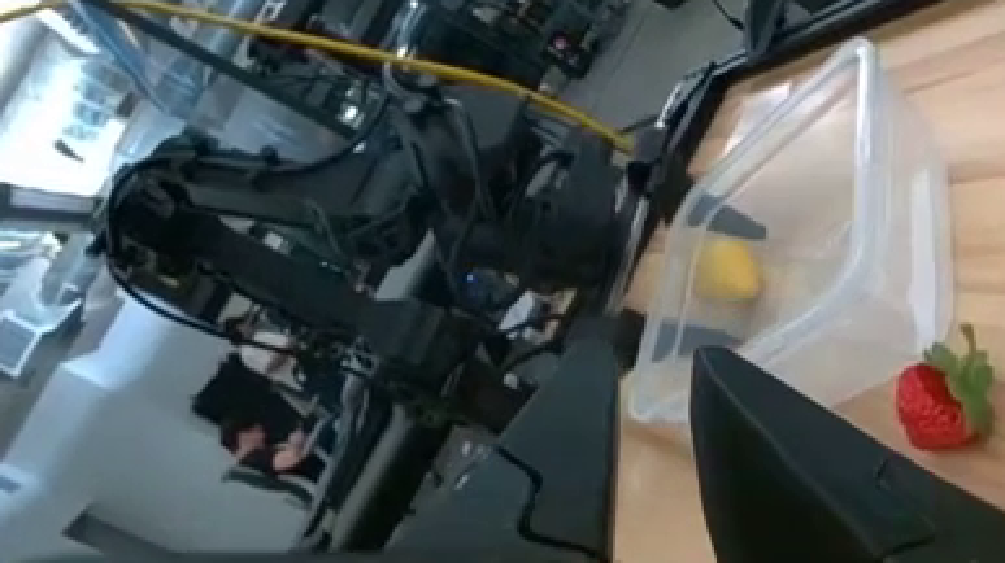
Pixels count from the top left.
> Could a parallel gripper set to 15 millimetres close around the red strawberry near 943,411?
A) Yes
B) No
B) No
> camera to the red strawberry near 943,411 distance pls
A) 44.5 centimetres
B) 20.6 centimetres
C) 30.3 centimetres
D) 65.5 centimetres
C) 30.3 centimetres
